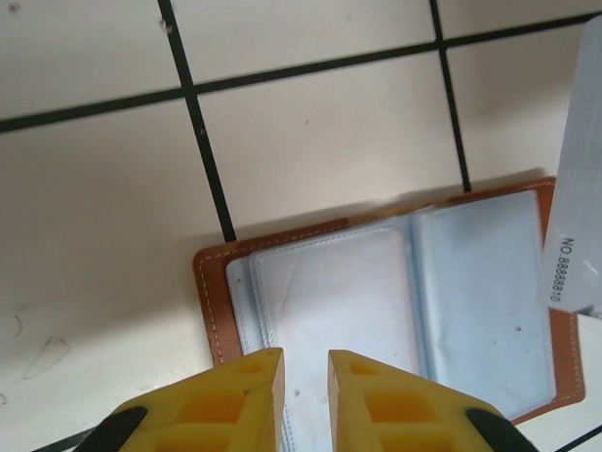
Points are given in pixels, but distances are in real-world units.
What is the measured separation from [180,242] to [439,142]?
0.11 m

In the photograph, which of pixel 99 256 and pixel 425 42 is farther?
pixel 425 42

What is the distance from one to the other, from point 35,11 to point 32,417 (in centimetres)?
12.4

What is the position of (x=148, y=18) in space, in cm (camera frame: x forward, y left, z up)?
(12.1, 4.8, 6.6)

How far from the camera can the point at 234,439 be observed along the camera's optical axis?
0.181 feet

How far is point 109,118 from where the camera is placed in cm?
12.0

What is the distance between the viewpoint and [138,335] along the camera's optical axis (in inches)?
5.03

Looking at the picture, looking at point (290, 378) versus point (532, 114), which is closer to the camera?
point (290, 378)

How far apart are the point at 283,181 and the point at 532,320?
0.401ft

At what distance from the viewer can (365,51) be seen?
0.14m

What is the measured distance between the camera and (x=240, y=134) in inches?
5.21

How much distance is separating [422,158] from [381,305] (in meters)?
0.06

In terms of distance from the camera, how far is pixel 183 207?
0.422 ft

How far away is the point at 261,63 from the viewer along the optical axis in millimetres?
132

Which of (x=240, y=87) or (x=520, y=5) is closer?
(x=240, y=87)

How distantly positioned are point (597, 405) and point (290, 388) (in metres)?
0.17

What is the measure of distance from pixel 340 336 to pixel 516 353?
0.274 ft

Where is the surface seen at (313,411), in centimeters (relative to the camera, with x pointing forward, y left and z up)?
(13.7, -0.5, -6.6)

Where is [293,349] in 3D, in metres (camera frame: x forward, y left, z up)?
(0.132, 0.003, -0.042)

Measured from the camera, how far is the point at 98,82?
0.388 feet

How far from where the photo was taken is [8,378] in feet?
0.39
